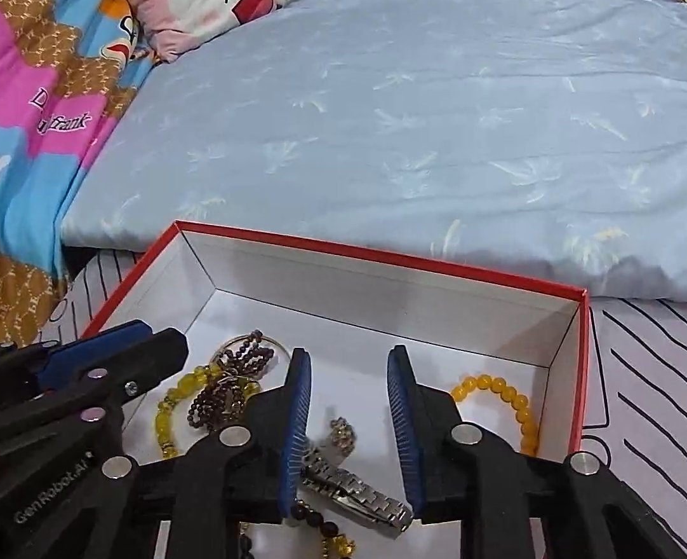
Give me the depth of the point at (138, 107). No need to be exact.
about 47 cm

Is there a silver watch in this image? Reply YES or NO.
YES

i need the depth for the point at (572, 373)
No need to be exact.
about 13 cm

